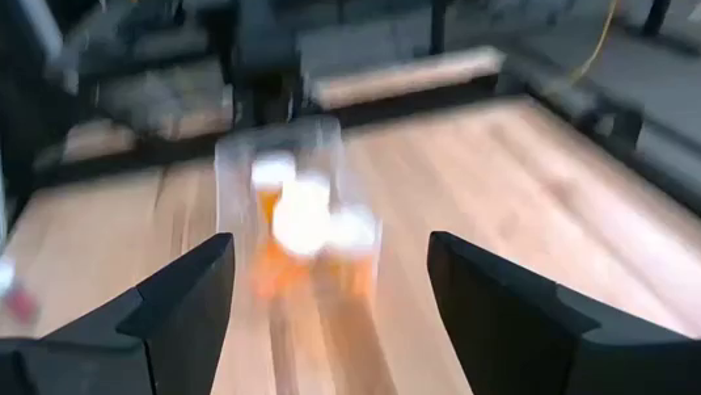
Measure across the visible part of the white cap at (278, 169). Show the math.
True size ~ 4.6 cm
Endpoints: (252, 169), (295, 169)
Size in the image = 295 - 252 = 43 px
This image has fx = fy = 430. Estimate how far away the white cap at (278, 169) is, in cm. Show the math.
Depth = focal length * true size / size in the image = 430 * 4.6 / 43 = 46.0 cm
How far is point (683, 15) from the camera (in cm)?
296.5
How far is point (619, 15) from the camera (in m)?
3.148
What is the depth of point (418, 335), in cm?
34.4
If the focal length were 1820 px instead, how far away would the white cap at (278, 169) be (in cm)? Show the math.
Depth = focal length * true size / size in the image = 1820 * 4.6 / 43 = 194.7 cm
